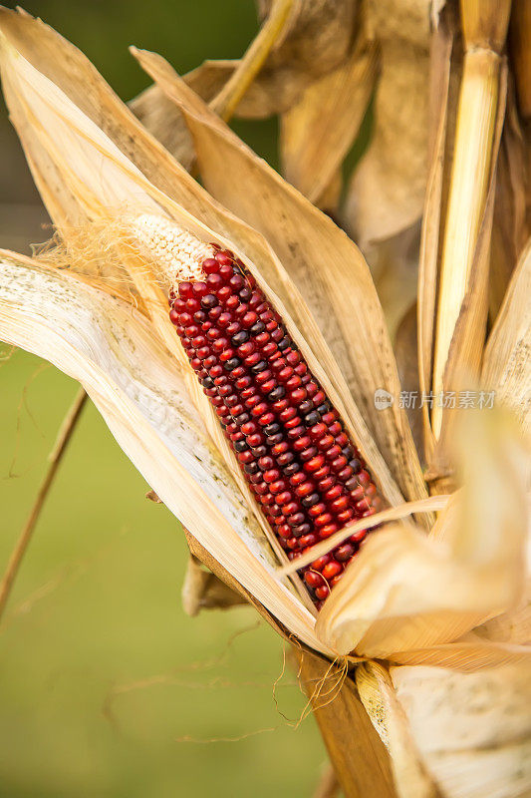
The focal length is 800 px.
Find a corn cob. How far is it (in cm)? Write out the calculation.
Position in the image: (274, 414)
Edge pixels: (202, 261), (340, 579)
Size in the image = √((340 − 202)² + (579 − 261)²) = 347 px
Actual size ≈ 11.7 cm
Depth = focal length × actual size / size in the image = 800 × 11.7 / 347 = 27.0 cm
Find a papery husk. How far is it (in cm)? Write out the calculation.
Position in the image: (313, 277)
Edge pixels: (153, 54), (424, 493)
Size in the image = √((424 − 153)² + (493 − 54)²) = 516 px
Actual size ≈ 18.9 cm
Depth = focal length × actual size / size in the image = 800 × 18.9 / 516 = 29.3 cm
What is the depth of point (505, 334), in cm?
28.2
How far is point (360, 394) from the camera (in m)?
0.292
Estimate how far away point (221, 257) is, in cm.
27.3
